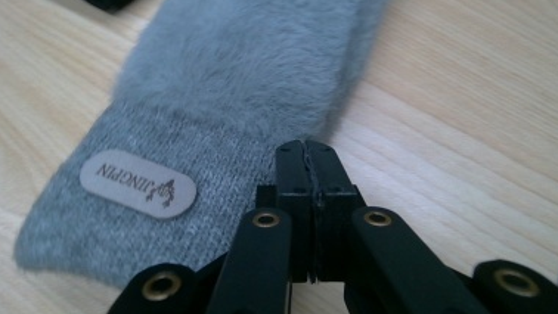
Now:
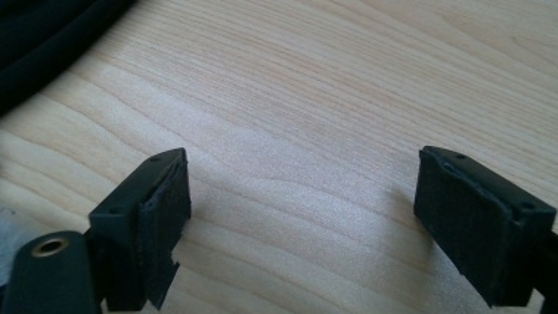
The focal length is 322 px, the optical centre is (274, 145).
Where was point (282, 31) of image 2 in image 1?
out of view
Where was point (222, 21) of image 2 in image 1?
out of view
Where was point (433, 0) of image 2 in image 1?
out of view
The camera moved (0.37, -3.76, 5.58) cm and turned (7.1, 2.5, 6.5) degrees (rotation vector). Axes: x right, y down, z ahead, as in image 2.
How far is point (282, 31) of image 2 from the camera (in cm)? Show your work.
Same point in image 1: out of view, so can't triangulate
Depth ≈ 14.6 cm
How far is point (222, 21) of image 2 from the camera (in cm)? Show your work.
Same point in image 1: out of view, so can't triangulate
Depth ≈ 14.9 cm
